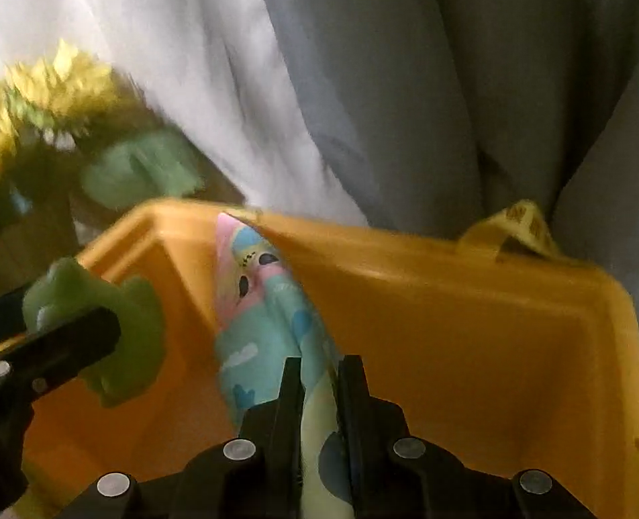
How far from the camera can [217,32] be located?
255 millimetres

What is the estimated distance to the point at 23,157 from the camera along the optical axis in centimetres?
21.4

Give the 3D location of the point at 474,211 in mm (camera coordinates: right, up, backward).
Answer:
(93, 29, -236)

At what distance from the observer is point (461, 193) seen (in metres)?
0.231

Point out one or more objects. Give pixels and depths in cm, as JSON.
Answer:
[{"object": "bin", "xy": [482, 325], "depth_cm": 19.8}, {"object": "frog", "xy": [128, 334], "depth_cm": 14.1}, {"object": "pastel patterned cloth", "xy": [260, 325], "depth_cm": 14.3}]

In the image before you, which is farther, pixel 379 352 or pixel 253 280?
pixel 379 352

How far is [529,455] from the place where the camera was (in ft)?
0.666

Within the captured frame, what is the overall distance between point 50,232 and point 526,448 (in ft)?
1.168

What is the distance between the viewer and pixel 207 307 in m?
0.283

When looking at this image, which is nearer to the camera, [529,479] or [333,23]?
[529,479]

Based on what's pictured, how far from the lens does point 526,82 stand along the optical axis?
0.177 meters

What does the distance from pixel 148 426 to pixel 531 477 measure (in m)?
0.260

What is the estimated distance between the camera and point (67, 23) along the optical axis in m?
0.266

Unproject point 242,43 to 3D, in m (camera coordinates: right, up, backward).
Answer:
(-0.057, 0.159, -0.273)

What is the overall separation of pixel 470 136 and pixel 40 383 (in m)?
0.225

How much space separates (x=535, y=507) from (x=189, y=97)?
28.6cm

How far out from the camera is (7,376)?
8.1cm

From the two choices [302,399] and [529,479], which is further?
[302,399]
